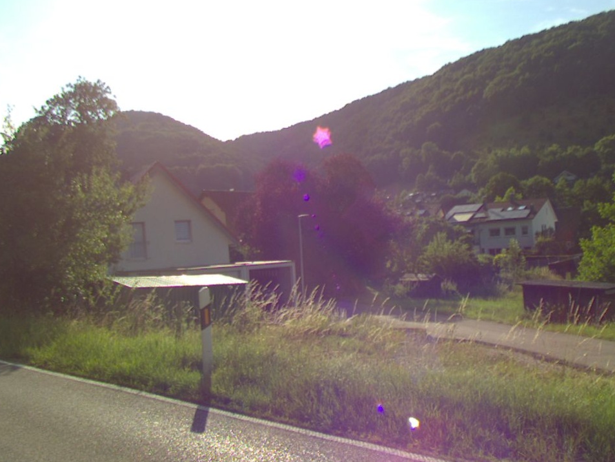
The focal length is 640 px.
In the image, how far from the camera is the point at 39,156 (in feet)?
52.3

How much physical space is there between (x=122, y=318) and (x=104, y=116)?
13413mm

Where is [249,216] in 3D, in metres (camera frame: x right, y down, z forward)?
(-4.31, -1.05, 48.41)

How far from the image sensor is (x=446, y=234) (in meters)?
58.4

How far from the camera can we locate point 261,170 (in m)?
46.5

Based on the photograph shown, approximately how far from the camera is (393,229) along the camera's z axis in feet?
145

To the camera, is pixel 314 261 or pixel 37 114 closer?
pixel 37 114

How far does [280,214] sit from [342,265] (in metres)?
6.59

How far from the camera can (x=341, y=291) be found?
41.8 meters

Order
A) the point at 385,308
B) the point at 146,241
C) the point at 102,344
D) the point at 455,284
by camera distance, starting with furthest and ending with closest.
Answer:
the point at 455,284
the point at 146,241
the point at 385,308
the point at 102,344

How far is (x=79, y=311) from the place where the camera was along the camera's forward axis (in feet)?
46.5

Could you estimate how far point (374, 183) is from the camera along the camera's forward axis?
45.9 m

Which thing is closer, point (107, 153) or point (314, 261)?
point (107, 153)

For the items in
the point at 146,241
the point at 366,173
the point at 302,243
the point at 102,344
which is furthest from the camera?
the point at 366,173

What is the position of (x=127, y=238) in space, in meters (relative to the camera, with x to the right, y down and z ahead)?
(-6.89, 0.30, 24.81)

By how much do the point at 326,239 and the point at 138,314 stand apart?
2962 cm

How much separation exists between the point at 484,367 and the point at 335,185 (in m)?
32.3

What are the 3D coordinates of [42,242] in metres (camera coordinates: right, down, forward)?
(-6.16, 0.27, 15.16)

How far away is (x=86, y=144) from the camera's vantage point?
21.9m

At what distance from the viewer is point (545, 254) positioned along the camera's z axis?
75775 millimetres

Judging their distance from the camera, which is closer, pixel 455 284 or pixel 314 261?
pixel 314 261

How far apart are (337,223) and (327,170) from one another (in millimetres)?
5592

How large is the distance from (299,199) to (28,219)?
29.0m
